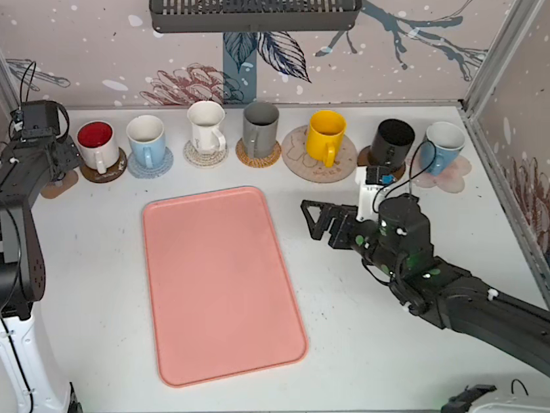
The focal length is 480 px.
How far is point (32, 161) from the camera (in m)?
0.68
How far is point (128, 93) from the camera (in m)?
1.26
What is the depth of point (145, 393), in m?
0.81
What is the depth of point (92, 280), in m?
0.93
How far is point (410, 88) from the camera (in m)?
1.23
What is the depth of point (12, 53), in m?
1.15
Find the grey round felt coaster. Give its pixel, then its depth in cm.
(151, 173), 109.8 cm
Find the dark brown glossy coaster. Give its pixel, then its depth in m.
(115, 173), 1.095 m
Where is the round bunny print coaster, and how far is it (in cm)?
(294, 141), 115.2 cm
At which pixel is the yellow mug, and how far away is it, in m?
(325, 137), 1.058 m
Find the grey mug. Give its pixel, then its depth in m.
(260, 121), 1.055 m
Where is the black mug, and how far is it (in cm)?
(392, 140), 103.0 cm
